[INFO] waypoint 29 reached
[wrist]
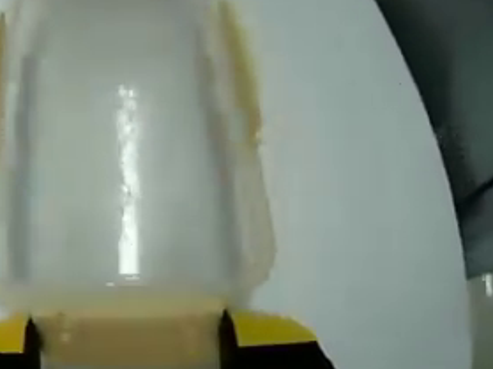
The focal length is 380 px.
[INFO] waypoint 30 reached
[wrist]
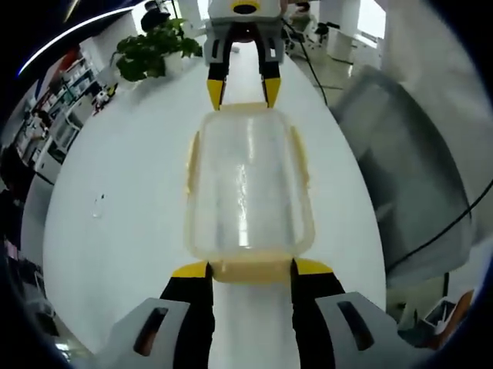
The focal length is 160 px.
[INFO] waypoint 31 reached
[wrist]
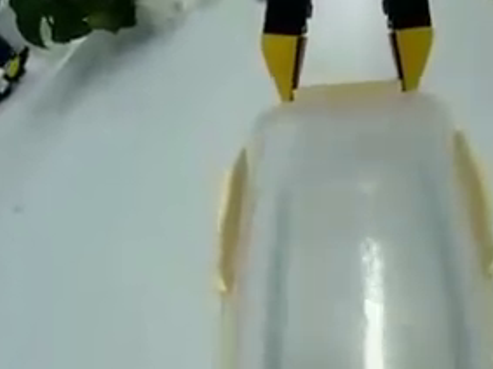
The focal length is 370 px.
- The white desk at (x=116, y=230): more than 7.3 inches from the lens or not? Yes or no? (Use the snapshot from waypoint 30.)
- yes
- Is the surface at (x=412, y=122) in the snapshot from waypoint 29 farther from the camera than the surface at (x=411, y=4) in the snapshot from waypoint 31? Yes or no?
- yes
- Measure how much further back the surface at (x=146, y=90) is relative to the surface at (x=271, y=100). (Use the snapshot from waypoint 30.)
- 12.7 inches
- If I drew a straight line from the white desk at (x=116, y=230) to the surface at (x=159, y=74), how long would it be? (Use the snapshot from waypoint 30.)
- 24.0 inches
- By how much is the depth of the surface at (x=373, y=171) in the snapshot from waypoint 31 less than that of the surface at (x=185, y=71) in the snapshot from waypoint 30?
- 12.4 inches
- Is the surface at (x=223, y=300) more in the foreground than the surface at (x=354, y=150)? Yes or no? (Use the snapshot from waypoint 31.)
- yes
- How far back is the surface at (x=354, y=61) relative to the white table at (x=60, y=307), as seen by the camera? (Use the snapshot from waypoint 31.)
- 3.1 inches
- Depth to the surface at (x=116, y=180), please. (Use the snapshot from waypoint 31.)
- 13.4 inches
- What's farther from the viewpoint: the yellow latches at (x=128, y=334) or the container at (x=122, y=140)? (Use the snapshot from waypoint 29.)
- the container
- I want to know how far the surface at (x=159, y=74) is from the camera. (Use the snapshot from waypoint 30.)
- 18.9 inches
